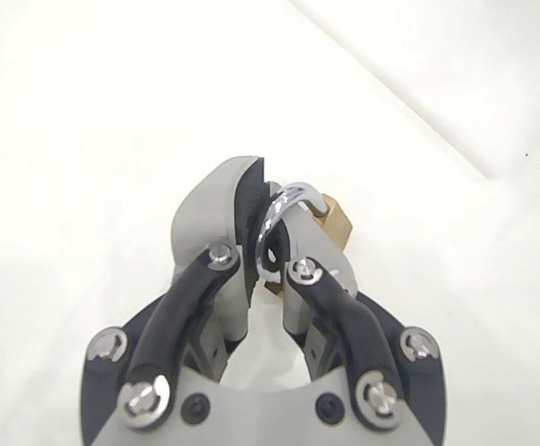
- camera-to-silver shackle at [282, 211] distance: 10.9 cm
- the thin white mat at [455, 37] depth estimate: 16.7 cm
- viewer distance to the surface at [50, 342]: 14.8 cm
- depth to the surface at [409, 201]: 16.2 cm
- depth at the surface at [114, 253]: 15.1 cm
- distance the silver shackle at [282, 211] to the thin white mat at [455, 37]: 15.4 cm
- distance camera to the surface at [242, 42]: 16.0 cm
